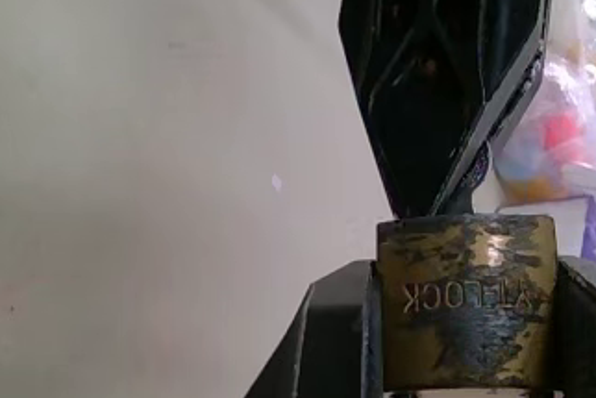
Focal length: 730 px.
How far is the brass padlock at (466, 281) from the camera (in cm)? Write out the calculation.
Real span ≈ 2.2 cm
Endpoints: (465, 215), (468, 387)
Apparent span = √((468 - 465)² + (387 - 215)²) = 172 px
Depth = focal length · real span / apparent span = 730 · 2.2 / 172 = 9.3 cm
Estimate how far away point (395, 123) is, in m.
0.100
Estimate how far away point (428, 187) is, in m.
0.100
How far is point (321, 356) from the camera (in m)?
0.074
